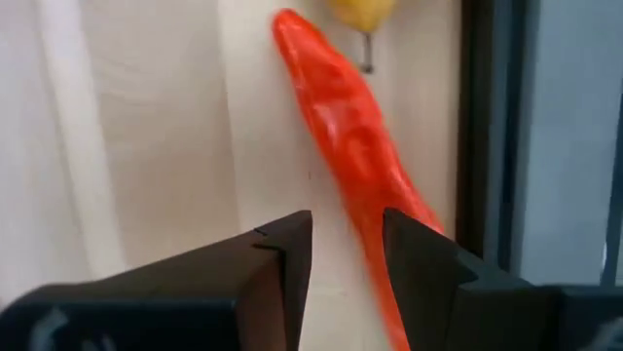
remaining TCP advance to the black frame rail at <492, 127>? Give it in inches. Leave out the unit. 0.8
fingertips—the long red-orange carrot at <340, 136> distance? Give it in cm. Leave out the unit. 3.3
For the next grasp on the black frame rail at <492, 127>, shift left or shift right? right
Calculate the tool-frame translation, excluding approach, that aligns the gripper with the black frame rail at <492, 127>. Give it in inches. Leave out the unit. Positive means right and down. 2.2, -1.3
